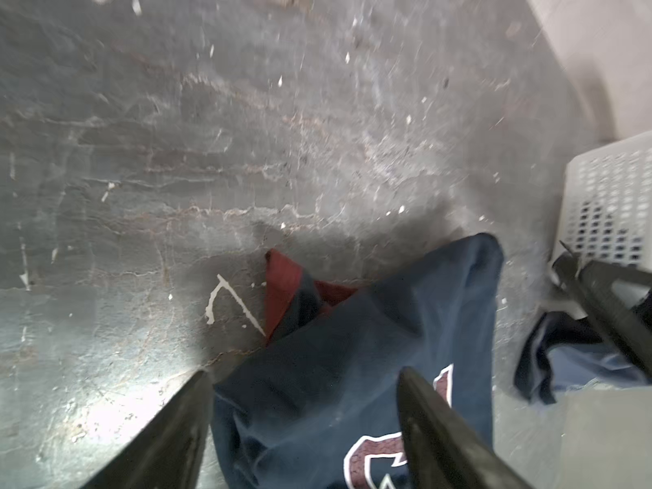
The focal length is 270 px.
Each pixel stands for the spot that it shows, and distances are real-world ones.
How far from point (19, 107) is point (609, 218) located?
583 mm

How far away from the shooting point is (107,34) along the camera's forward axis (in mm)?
107

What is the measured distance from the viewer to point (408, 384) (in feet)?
0.289

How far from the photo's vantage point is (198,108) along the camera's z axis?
0.432 feet

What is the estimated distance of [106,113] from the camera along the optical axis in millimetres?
110

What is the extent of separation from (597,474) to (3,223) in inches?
38.69

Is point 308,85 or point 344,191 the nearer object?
point 308,85

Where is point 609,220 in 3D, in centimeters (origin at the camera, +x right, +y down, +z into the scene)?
(37.8, -3.1, 39.7)

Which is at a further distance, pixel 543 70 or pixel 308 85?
pixel 543 70

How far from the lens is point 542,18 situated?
1.226 ft

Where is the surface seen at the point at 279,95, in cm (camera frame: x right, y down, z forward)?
(-2.8, -8.2, 15.7)

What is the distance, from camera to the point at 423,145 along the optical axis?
0.243 m

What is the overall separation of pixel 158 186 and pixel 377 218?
15.1 cm

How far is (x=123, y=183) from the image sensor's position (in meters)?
0.115

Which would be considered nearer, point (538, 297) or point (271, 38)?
point (271, 38)

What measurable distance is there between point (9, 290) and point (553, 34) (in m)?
0.610

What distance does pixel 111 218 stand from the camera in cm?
11.4
